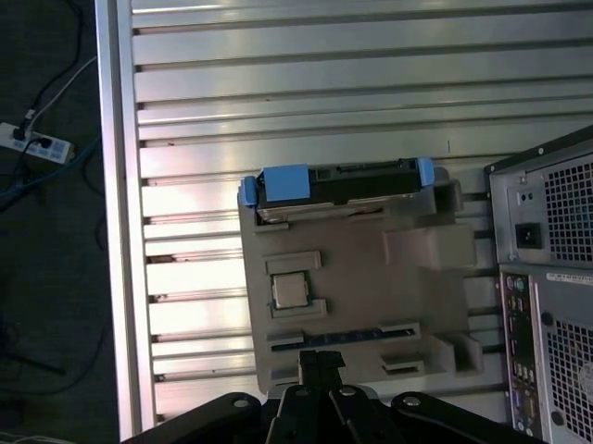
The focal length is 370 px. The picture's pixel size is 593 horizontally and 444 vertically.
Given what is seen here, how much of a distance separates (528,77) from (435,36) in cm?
11.0

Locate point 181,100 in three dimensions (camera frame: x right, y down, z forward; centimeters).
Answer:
(-11.9, -13.3, 38.2)

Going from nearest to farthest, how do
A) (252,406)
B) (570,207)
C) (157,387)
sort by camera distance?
(252,406) → (570,207) → (157,387)

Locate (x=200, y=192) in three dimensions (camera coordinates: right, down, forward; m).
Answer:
(-0.097, -0.036, 0.377)

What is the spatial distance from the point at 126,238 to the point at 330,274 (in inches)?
8.33

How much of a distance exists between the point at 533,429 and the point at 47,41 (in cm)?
160.3

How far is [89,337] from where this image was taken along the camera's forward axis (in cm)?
118.1

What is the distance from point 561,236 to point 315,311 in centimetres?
22.2

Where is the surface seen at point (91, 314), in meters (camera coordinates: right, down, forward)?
(-0.662, 0.285, 1.183)

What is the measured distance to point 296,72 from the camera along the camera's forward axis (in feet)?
1.260

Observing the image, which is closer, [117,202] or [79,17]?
[117,202]

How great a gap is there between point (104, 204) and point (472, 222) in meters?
1.154

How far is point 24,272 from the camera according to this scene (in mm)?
1184

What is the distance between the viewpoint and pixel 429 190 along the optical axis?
13.26 inches

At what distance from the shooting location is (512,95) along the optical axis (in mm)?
388

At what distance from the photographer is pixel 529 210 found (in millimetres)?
338

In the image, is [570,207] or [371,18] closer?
[570,207]

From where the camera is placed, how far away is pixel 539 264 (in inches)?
12.91

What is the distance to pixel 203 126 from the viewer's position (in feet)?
1.248

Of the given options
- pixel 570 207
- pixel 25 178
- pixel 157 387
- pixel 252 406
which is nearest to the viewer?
pixel 252 406

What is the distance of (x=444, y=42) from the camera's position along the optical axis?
0.388 m

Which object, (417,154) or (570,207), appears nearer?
(570,207)

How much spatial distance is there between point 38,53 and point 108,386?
113.4 cm
